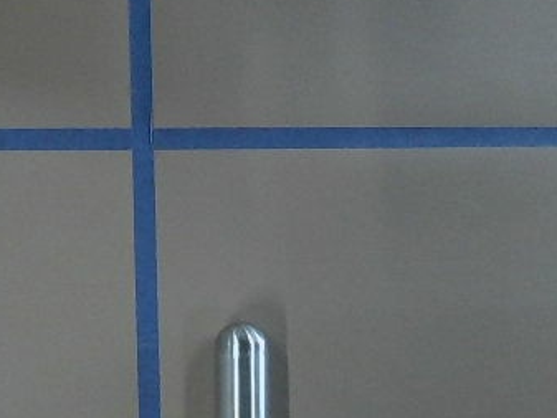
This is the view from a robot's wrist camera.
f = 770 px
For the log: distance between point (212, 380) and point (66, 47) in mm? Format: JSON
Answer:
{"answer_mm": 164}
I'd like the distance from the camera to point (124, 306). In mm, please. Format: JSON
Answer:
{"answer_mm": 340}
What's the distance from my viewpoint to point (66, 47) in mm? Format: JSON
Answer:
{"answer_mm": 345}
